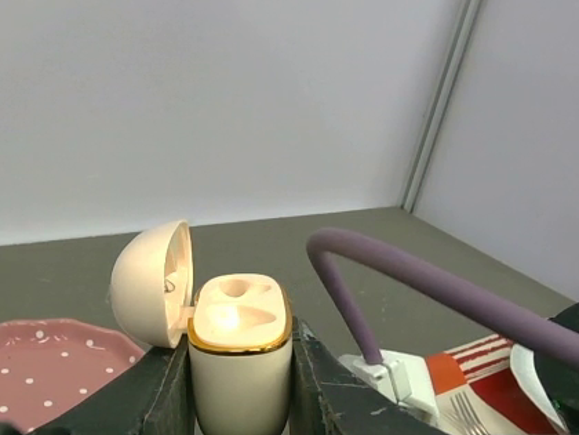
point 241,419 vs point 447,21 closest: point 241,419
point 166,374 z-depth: 9.8 centimeters
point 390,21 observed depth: 90.1 centimeters
